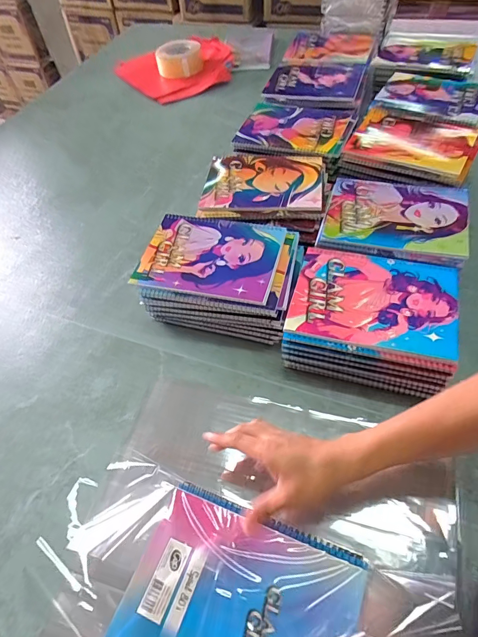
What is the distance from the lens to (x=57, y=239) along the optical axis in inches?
30.56

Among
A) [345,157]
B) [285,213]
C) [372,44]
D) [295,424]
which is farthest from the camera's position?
[372,44]

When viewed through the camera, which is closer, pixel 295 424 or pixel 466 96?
pixel 295 424

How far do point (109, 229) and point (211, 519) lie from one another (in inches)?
23.19

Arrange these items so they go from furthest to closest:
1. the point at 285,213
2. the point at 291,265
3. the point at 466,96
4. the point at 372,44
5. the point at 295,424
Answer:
the point at 372,44 → the point at 466,96 → the point at 285,213 → the point at 291,265 → the point at 295,424

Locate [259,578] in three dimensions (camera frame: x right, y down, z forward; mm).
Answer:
(19, 237, 359)

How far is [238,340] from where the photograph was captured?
0.58 metres

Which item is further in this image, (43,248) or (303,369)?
(43,248)

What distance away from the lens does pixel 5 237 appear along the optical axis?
0.80m

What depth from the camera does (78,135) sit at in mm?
1007

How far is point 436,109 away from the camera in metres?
0.78

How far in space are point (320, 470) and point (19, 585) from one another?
35.2 centimetres

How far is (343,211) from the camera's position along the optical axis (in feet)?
1.99

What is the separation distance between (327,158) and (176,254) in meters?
0.34

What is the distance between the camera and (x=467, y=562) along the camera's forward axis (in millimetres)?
405

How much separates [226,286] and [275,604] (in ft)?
1.16

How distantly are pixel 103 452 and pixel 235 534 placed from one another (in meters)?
0.21

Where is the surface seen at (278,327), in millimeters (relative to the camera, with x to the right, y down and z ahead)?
(54, 12, 537)

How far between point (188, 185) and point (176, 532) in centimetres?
67.7

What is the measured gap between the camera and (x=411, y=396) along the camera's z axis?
0.50 metres

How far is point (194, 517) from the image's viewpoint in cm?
39.4

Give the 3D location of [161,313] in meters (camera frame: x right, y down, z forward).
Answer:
(-0.112, -0.008, 0.568)

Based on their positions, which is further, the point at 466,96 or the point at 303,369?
the point at 466,96
